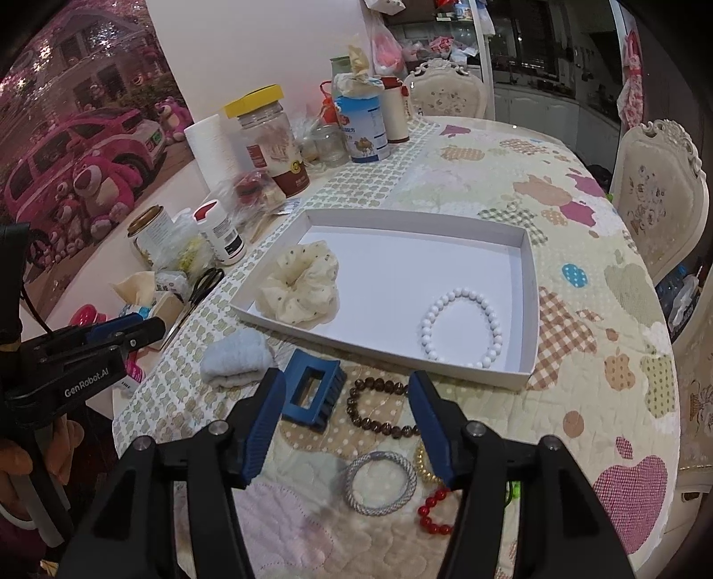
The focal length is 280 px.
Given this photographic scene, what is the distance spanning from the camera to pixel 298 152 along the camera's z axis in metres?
0.525

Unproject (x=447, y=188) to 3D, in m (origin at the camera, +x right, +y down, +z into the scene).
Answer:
(0.186, -0.211, 0.435)

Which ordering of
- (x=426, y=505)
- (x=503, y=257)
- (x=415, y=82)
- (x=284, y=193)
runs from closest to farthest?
(x=426, y=505), (x=503, y=257), (x=284, y=193), (x=415, y=82)

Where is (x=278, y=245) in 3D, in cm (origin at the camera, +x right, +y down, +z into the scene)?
(-9.6, -8.7, 38.5)

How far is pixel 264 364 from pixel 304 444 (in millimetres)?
88

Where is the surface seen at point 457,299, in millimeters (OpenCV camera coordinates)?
(123, -6, 278)

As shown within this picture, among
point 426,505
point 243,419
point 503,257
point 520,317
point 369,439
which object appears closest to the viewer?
point 243,419

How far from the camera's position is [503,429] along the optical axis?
18.4 cm

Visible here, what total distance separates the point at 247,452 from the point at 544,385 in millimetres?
249

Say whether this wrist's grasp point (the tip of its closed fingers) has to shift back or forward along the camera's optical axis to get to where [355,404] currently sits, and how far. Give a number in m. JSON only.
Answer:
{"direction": "forward", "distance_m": 0.105}

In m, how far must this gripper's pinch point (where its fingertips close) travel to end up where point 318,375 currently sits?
0.130

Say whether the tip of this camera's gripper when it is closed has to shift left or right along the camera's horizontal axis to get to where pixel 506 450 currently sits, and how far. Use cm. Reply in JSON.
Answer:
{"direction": "right", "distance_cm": 4.7}

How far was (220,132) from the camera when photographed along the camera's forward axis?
427 mm

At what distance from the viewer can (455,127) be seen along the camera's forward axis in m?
0.674

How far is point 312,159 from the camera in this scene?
0.644 metres

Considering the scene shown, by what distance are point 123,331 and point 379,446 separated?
0.218 metres

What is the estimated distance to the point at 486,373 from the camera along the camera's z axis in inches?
7.67

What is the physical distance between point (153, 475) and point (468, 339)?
0.859ft

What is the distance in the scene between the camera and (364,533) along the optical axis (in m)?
0.158

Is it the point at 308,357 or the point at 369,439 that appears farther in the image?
the point at 308,357

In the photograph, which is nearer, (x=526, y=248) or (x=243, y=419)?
(x=243, y=419)

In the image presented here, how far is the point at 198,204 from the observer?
1.657ft

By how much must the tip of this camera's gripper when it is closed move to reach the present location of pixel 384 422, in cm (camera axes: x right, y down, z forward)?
(3.4, 6.5, 9.0)

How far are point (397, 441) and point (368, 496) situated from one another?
0.053 m

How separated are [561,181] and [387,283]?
1.559ft

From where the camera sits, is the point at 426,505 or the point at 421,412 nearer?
the point at 421,412

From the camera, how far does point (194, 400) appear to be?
27.4cm
